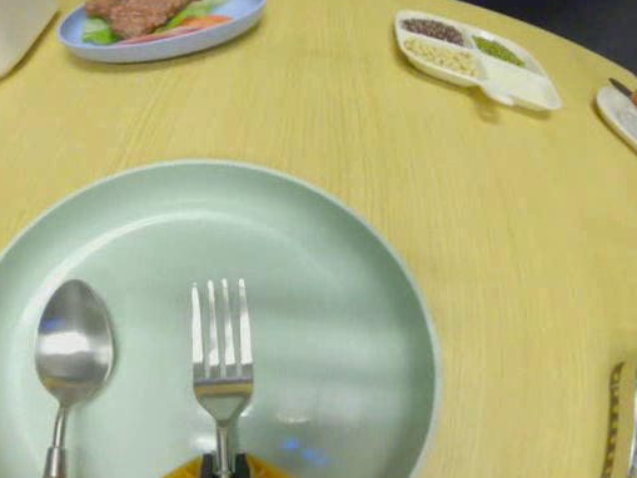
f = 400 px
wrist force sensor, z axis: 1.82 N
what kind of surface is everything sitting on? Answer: a light yellow wood-look tabletop
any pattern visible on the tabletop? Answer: fine wood-grain streaks
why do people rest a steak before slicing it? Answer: Resting helps the meat hold on to its juices when it's cut.
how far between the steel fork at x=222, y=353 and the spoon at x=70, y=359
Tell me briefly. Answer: About 67 millimetres apart.
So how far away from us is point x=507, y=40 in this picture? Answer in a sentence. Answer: Its depth is about 384 millimetres.
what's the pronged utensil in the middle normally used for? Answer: It's used for picking up and eating food.
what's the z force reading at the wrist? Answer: The wrist z force reads 1.82 N.
